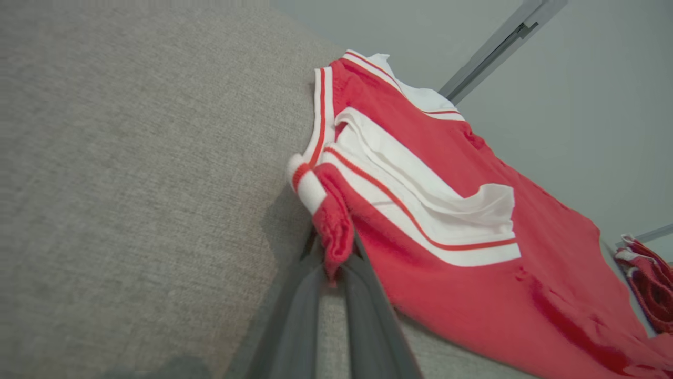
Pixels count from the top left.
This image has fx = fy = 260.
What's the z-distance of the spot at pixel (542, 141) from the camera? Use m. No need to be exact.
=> Close to 0.69 m.
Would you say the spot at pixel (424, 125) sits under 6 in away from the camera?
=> no
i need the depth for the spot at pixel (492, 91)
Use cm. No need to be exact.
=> Roughly 60 cm from the viewpoint.
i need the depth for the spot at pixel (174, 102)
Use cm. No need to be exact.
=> I'd say 13 cm.
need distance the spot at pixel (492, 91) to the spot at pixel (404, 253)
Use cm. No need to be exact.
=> roughly 65 cm
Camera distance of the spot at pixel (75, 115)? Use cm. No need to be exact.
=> Looks like 10 cm.
